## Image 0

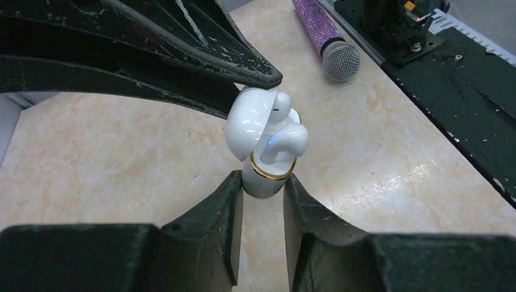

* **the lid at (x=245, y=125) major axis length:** 3.3cm
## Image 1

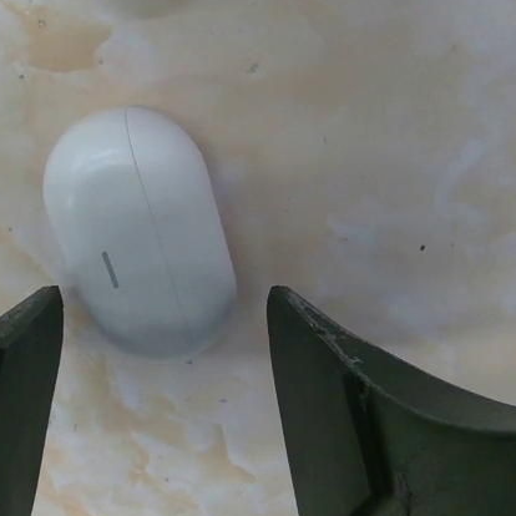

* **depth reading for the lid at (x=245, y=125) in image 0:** 11.1cm
